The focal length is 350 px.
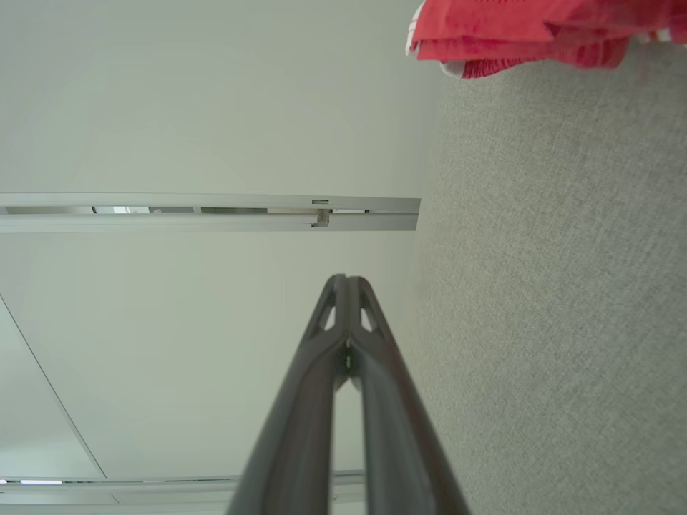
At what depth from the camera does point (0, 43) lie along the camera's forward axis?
47.9 centimetres

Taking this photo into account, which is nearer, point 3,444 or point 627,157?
point 627,157

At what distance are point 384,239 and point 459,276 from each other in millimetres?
409

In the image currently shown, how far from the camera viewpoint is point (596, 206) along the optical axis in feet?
0.509

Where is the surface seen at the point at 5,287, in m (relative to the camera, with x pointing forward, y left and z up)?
(0.663, 0.667, -0.059)

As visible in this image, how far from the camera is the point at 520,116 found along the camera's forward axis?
0.210m

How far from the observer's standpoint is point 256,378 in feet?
2.641

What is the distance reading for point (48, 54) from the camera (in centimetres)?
49.4

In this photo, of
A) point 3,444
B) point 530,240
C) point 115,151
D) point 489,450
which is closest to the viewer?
point 530,240

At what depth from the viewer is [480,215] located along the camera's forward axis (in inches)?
10.14

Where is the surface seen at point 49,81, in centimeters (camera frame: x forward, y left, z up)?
(51.0, 44.7, 26.8)

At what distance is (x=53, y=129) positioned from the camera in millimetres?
542

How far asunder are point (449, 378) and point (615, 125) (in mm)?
235

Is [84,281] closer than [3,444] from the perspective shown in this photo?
Yes

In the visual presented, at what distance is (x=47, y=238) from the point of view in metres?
0.619

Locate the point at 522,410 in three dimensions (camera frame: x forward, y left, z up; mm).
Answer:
(210, -107, -91)

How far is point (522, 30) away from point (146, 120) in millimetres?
595

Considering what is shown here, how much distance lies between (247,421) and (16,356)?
0.535 m

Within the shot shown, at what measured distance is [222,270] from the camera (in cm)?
68.4

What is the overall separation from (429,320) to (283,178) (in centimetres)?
37.8

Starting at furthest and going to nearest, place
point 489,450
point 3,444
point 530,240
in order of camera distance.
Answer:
1. point 3,444
2. point 489,450
3. point 530,240

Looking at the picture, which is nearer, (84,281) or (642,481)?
(642,481)

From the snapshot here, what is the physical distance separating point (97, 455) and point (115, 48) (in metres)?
0.992
